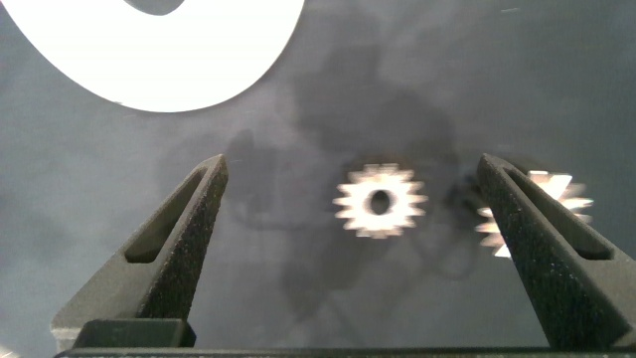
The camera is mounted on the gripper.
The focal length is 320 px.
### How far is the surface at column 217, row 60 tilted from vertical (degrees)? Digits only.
85

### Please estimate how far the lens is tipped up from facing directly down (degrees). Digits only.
22

